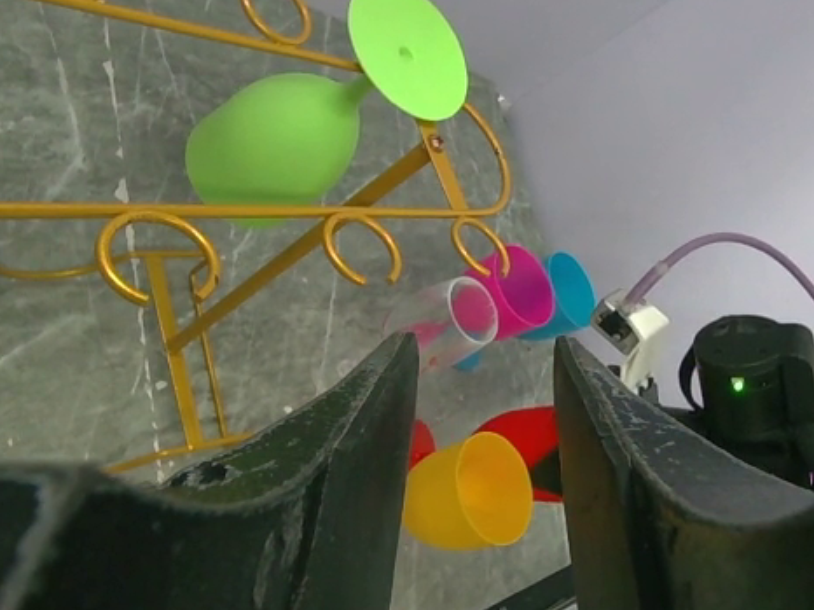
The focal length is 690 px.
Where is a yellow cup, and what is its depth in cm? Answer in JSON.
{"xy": [486, 483], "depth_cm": 55.7}
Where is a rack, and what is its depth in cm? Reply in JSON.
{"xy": [175, 214], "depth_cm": 21.1}
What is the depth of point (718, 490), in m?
0.067
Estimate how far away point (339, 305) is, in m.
0.688
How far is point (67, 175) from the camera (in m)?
0.530
